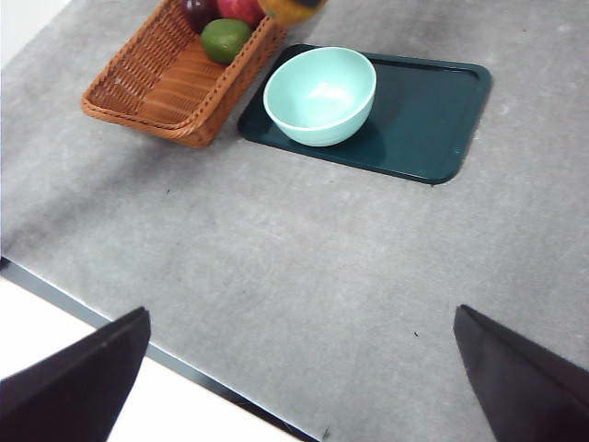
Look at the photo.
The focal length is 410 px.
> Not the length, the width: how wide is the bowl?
Approximately 11.9cm.
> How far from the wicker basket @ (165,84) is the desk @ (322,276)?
Close to 37.4cm.
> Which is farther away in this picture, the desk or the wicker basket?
That's the wicker basket.
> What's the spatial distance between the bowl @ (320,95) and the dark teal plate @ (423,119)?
approx 12.3cm
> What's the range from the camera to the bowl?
49.2cm, roughly.
